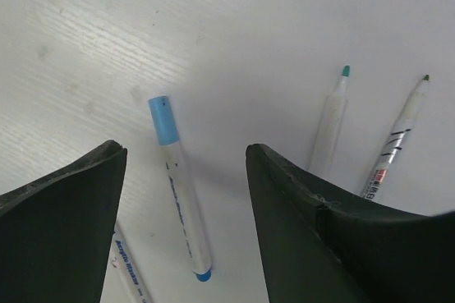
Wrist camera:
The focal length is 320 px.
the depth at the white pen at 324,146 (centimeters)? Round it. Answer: 21 cm
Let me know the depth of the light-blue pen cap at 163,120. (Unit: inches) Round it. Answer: 8 in
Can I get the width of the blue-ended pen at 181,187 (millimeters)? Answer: 13 mm
